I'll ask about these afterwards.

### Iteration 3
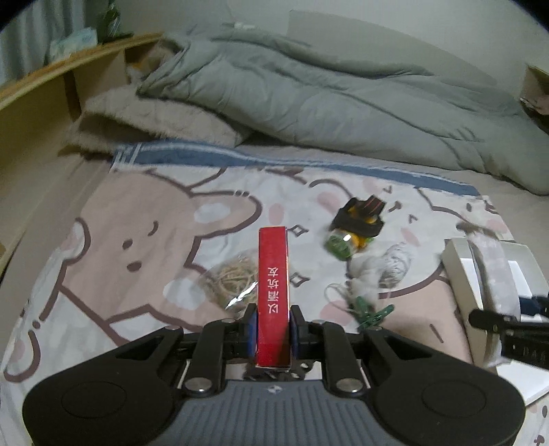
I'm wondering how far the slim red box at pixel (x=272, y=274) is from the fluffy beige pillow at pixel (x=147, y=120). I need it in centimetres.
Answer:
about 53.7 centimetres

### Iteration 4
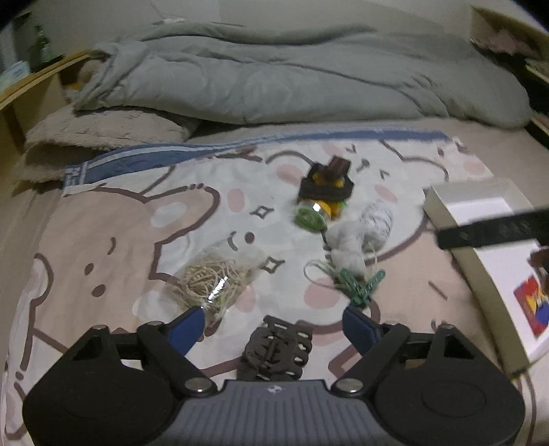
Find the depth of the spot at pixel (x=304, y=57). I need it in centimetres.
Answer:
about 57.7 centimetres
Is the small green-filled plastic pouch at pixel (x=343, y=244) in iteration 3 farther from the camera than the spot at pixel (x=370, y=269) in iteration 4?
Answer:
yep
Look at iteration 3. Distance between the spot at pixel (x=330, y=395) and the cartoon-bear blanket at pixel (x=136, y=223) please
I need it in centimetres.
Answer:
about 43.5 centimetres
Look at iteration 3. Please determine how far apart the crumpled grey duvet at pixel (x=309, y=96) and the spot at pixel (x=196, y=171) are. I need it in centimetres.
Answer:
about 38.3 centimetres
